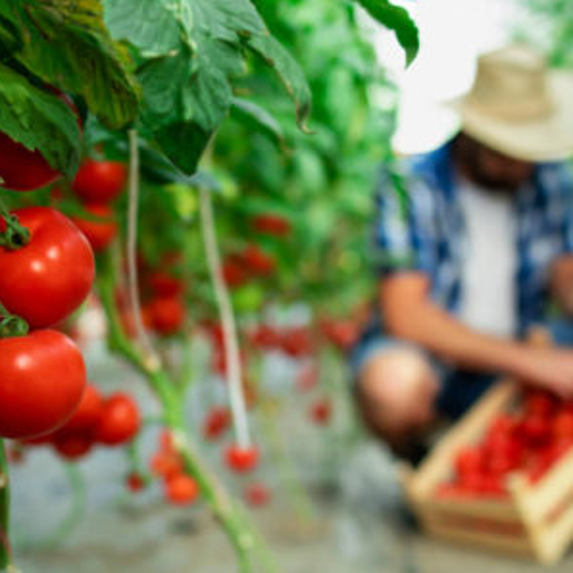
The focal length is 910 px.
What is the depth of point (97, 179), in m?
0.830
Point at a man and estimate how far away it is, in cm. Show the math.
Position in the image: (493, 258)
Endpoints: (416, 454), (543, 58)
Size in pixels = sqrt((543 - 416)^2 + (454 - 58)^2) = 416 px
True size: about 82.5 cm
Distance = focal length * true size / size in pixels = 910 * 82.5 / 416 = 180.5 cm
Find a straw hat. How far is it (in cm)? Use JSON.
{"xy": [529, 106], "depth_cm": 176.6}
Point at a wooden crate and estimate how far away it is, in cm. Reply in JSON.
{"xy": [556, 491], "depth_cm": 143.3}
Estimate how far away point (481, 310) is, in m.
1.921
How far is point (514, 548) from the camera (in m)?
1.450
